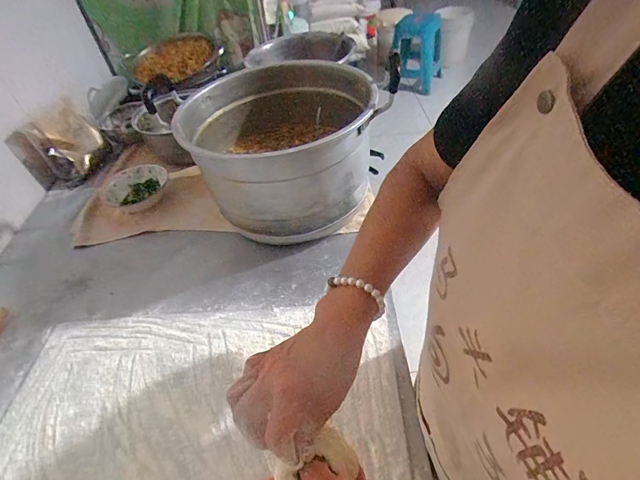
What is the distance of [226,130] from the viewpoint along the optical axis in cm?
77.6

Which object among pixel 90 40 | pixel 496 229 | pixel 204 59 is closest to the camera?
pixel 496 229

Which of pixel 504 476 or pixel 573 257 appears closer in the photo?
pixel 573 257

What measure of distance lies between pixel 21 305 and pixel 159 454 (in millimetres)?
418

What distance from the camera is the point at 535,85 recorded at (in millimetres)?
209

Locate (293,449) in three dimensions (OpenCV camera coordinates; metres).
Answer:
(-0.020, 0.159, 0.279)

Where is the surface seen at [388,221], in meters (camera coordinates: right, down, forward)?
(0.067, -0.019, 0.365)

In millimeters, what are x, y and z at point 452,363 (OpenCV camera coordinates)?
(98, 91, 272)

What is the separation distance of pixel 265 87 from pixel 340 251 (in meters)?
0.38

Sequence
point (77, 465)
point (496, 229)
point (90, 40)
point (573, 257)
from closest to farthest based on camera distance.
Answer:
1. point (573, 257)
2. point (496, 229)
3. point (77, 465)
4. point (90, 40)

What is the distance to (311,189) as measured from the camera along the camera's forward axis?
60.1 centimetres

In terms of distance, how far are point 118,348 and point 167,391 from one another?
12.4 centimetres

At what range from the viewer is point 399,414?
18.50 inches

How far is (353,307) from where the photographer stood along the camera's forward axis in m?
0.32

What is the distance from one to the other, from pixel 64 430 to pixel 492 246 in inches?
23.02

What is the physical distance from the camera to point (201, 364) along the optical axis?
0.55m

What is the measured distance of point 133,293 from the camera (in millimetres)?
669

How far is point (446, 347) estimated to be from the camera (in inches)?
10.99

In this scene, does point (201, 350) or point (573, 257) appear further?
point (201, 350)

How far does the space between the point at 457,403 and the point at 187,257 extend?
0.58 metres

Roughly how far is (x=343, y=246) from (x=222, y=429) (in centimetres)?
35.5

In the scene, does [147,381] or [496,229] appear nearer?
[496,229]

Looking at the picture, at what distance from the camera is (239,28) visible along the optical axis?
115.4 centimetres
